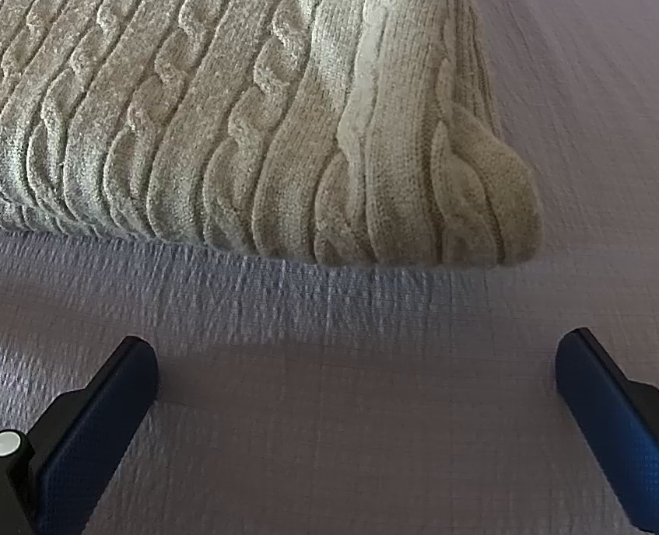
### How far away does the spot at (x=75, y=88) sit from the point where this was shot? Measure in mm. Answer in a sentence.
The spot at (x=75, y=88) lies at roughly 103mm from the camera.

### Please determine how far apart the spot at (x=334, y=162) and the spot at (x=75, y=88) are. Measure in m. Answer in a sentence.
A straight line from the spot at (x=334, y=162) to the spot at (x=75, y=88) would be 0.071m long.

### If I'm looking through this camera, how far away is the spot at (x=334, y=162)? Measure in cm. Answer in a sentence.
Seen from the camera, the spot at (x=334, y=162) lies at a depth of 9.3cm.

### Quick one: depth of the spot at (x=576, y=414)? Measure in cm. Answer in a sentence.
The spot at (x=576, y=414) is at a depth of 9.4cm.

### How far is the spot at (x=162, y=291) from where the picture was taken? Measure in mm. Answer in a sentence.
Measured from the camera, the spot at (x=162, y=291) is 121mm away.

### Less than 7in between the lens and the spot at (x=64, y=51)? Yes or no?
Yes.

